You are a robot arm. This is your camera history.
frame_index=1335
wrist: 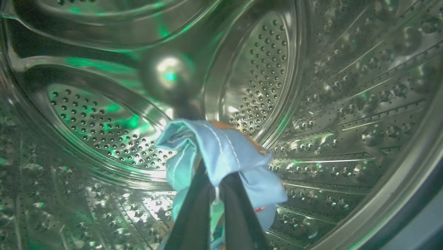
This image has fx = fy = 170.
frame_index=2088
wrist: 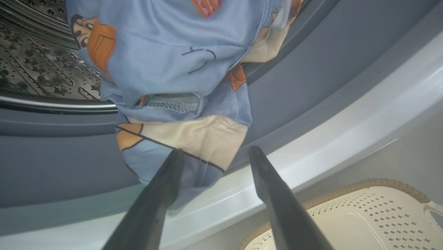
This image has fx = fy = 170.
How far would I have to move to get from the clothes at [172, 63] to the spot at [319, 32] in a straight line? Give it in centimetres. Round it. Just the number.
11
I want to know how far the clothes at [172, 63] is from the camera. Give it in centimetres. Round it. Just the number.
9
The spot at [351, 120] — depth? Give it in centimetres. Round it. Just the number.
14
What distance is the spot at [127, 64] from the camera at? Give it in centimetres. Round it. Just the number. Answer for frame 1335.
27
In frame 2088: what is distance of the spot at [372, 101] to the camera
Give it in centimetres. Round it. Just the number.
12
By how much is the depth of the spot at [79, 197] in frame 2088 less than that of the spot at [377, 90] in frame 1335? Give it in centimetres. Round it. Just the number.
13
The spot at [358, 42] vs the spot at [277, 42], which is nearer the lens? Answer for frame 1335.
spot at [358, 42]
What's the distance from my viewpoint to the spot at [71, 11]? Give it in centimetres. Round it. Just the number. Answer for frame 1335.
22
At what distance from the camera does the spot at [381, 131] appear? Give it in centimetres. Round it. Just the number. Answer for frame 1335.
21
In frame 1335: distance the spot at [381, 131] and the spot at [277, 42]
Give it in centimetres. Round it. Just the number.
22
